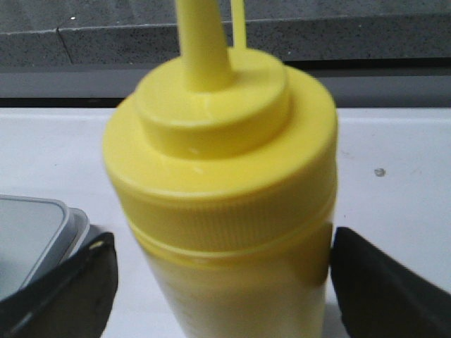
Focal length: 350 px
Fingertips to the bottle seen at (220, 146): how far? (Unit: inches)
2.3 in
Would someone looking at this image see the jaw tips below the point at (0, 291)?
no
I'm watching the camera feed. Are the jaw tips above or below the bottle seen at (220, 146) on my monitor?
below
